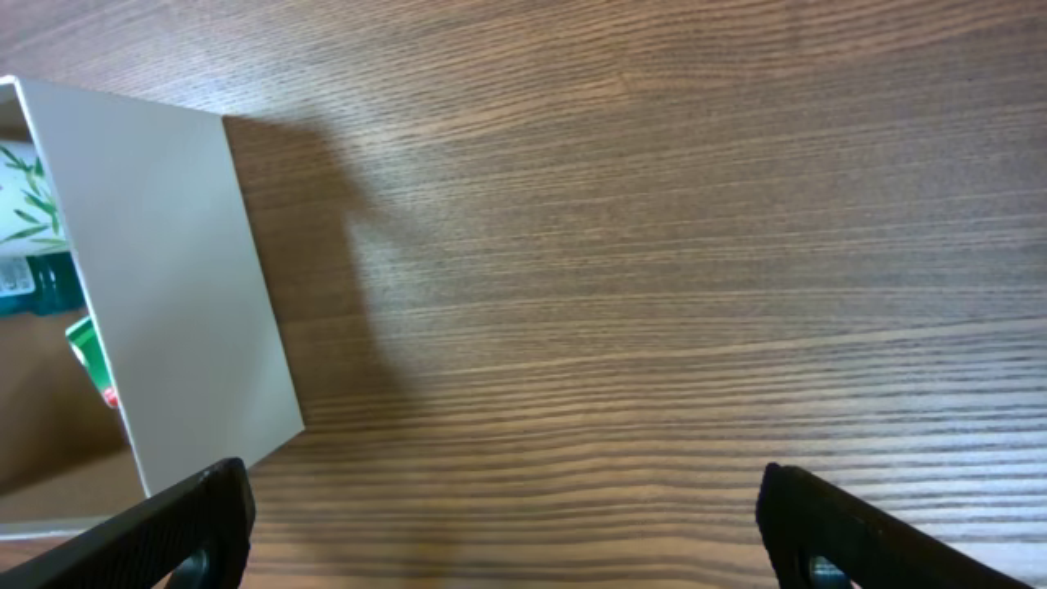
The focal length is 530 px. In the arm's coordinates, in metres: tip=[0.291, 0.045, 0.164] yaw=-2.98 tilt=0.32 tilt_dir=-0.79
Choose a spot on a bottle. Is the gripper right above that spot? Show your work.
Bottle: pixel (41, 292)
Spot straight below the gripper: (587, 304)
Error right in the picture: about -0.297 m
Error up in the picture: about 0.001 m
Picture right, in the arm's axes = (cos(yaw), sin(yaw)) = (cos(-2.98), sin(-2.98)) = (-0.987, -0.161)
Picture up, in the arm's axes = (-sin(yaw), cos(yaw)) = (0.161, -0.987)
Move = error right * picture right + error up * picture up = -0.297 * (-0.987, -0.161) + 0.001 * (0.161, -0.987) = (0.293, 0.047) m
Goal = tip + move = (0.291, 0.045) + (0.293, 0.047) = (0.584, 0.092) m
Length of the move = sqrt(0.293^2 + 0.047^2) = 0.297 m
Lined up (within 0.02 m)? 0.297 >= 0.02, so no
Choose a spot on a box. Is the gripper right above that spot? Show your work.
Box: pixel (136, 157)
Spot straight below the gripper: (587, 304)
Error right in the picture: about -0.197 m
Error up in the picture: about 0.070 m
Picture right, in the arm's axes = (cos(yaw), sin(yaw)) = (cos(-2.98), sin(-2.98)) = (-0.987, -0.161)
Picture up, in the arm's axes = (-sin(yaw), cos(yaw)) = (0.161, -0.987)
Move = error right * picture right + error up * picture up = -0.197 * (-0.987, -0.161) + 0.070 * (0.161, -0.987) = (0.206, -0.037) m
Goal = tip + move = (0.291, 0.045) + (0.206, -0.037) = (0.497, 0.008) m
Length of the move = sqrt(0.206^2 + (-0.037)^2) = 0.209 m
Lined up (within 0.02 m)? 0.209 >= 0.02, so no
